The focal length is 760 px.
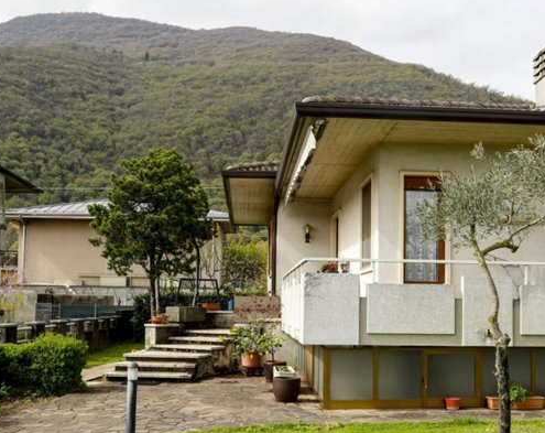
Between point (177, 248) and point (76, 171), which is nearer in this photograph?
point (177, 248)

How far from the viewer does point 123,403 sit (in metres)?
12.5

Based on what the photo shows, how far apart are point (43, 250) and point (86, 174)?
57.8 ft

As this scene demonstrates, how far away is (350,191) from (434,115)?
496 cm

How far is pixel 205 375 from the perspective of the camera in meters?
16.0

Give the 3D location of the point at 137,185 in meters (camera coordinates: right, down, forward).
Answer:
(-4.19, -0.95, 23.43)

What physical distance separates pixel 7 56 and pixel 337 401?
6678 cm

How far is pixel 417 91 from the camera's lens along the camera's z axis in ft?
204

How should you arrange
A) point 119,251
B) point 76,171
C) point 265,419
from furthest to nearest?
1. point 76,171
2. point 119,251
3. point 265,419

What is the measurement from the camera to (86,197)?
47855 millimetres

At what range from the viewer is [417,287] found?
11195 mm

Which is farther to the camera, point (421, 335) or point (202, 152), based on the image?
point (202, 152)

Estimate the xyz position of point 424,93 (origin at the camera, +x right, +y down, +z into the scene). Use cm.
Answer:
(1239, -1005, 6167)

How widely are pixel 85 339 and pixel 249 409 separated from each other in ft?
36.5

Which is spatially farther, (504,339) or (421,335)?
(421,335)

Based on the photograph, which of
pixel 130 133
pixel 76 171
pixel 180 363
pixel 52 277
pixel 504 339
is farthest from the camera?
pixel 130 133

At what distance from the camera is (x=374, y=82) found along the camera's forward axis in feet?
230

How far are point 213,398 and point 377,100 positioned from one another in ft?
18.9

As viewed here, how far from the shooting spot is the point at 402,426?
32.8ft

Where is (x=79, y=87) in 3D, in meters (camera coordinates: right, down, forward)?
(-17.84, -11.93, 70.30)

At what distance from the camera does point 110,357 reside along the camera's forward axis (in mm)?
21103

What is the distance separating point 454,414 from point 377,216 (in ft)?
10.8

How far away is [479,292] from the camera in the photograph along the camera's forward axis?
37.0 ft
